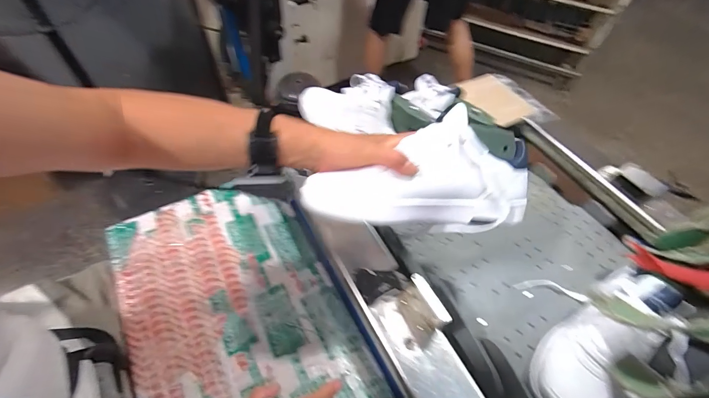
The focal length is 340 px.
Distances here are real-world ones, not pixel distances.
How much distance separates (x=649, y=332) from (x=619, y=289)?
0.056 m

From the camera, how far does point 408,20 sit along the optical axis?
53.99 inches

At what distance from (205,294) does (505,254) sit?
52.3 centimetres

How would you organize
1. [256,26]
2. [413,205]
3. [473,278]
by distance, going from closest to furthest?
[413,205] → [473,278] → [256,26]

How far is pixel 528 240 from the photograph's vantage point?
0.613 metres

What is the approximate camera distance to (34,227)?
4.471 feet

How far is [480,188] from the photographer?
0.394m

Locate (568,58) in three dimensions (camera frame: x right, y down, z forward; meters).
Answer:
(1.209, -0.794, 1.891)

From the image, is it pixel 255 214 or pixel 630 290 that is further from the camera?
pixel 255 214

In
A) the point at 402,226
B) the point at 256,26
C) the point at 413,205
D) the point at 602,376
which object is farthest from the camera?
the point at 256,26

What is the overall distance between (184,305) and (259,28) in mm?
970

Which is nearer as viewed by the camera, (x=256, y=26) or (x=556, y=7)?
(x=256, y=26)

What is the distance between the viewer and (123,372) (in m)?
0.473

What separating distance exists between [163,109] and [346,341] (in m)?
0.409

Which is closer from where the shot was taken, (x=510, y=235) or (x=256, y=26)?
(x=510, y=235)

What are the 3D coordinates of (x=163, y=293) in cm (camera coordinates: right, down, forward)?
(-31.6, 15.7, 55.4)

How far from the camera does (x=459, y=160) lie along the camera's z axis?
1.261 ft

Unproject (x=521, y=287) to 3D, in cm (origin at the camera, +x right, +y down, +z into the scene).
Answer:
(27.9, 14.8, 55.8)

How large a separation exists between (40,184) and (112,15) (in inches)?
31.27

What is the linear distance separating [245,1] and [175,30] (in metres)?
0.353

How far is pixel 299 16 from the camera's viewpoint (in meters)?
1.257

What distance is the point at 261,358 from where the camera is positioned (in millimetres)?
507

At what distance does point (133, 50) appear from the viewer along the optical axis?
1.252 meters
